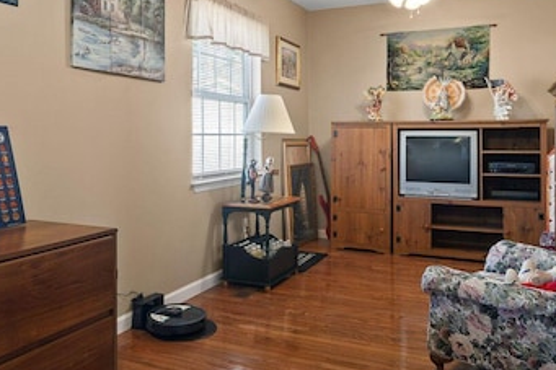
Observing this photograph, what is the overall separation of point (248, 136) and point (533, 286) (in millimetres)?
2943

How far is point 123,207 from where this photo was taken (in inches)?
129

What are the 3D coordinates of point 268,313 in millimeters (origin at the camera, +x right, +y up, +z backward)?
(-69, -857, -3635)

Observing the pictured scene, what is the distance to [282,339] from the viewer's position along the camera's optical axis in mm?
3190

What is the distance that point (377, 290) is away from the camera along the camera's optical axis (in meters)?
4.18

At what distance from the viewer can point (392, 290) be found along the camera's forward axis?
418 centimetres

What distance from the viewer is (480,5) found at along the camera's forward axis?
17.7 feet

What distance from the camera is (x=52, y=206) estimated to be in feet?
9.09

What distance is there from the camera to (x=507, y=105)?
520cm

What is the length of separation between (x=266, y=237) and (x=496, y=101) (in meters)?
2.75

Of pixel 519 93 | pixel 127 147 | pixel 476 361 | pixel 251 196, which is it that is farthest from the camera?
pixel 519 93

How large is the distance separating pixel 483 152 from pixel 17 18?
4.24 metres

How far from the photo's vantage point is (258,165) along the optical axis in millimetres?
5025

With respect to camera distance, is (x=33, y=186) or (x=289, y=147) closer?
(x=33, y=186)

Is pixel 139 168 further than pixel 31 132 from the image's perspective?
Yes

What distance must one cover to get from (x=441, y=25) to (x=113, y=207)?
406 cm

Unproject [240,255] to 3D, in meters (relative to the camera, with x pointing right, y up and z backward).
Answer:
(-0.30, -0.54, -4.23)

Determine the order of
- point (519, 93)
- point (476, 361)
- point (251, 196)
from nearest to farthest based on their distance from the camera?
point (476, 361)
point (251, 196)
point (519, 93)

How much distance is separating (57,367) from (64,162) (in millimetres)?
1128

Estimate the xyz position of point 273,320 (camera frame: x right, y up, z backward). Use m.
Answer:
(-0.03, -0.87, -3.51)

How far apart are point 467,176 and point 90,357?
3.99 m

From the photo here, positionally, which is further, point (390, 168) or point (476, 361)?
point (390, 168)

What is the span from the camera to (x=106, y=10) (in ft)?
9.91
